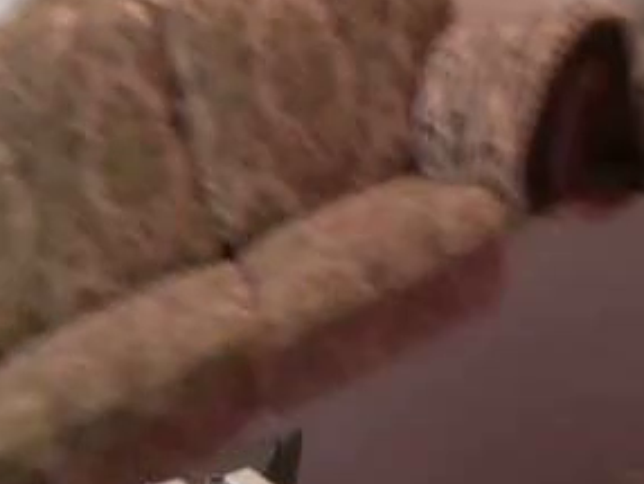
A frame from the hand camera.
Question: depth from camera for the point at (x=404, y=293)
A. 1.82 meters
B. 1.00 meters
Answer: B. 1.00 meters

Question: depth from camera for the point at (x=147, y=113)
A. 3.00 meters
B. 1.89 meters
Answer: B. 1.89 meters

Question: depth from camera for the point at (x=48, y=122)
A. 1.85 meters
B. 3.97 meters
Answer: A. 1.85 meters

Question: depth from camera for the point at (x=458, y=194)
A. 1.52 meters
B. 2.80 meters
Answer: A. 1.52 meters

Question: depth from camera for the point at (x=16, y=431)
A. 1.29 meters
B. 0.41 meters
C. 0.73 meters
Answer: A. 1.29 meters

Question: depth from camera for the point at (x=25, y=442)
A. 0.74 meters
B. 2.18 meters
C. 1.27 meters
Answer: C. 1.27 meters

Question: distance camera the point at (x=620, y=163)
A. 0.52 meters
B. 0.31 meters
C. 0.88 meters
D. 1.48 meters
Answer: D. 1.48 meters

